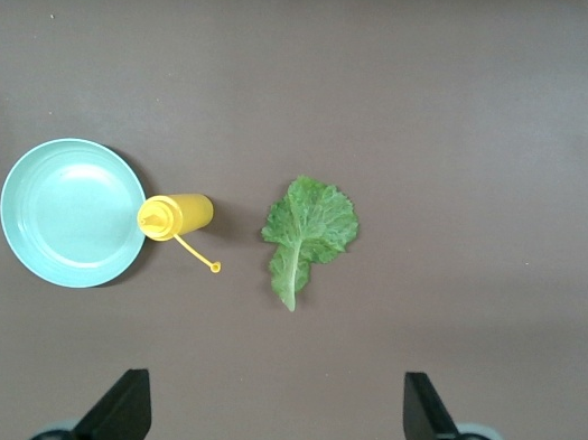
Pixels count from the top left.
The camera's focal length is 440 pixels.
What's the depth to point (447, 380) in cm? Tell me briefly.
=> Its depth is about 59.5cm.
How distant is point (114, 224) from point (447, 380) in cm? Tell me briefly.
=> About 50.8cm.
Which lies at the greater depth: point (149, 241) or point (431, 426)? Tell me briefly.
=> Point (149, 241) sits farther back.
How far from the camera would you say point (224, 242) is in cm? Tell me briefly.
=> 59.8cm or so.
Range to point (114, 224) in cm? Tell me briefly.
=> Somewhere near 59.7cm.
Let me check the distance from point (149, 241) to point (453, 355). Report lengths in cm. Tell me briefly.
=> Around 45.0cm, point to point.
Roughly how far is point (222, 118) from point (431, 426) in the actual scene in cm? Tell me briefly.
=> Somewhere around 52.4cm.
